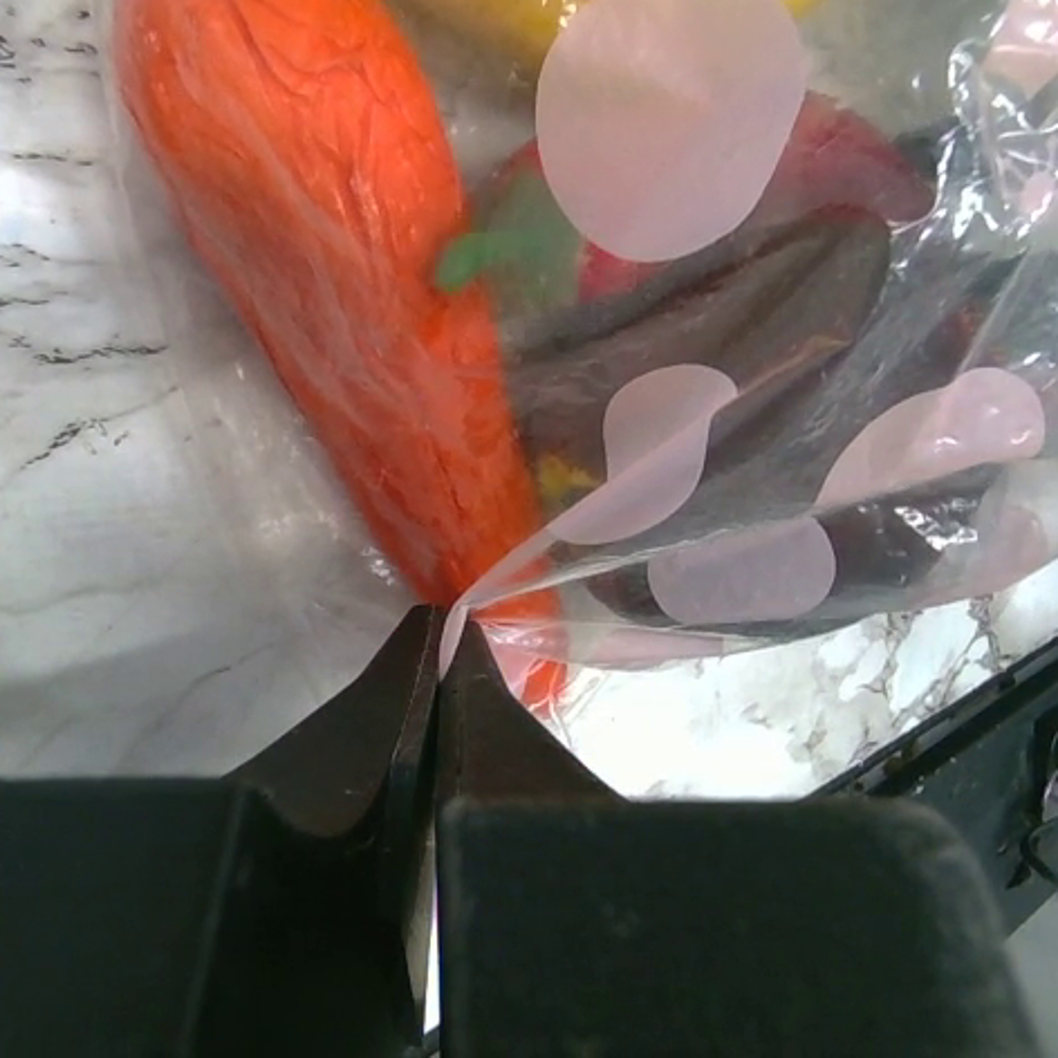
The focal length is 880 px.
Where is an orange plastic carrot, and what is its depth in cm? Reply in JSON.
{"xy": [279, 99], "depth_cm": 10.8}
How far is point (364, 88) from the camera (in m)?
0.11
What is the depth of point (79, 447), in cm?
12.7
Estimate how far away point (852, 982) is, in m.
0.03
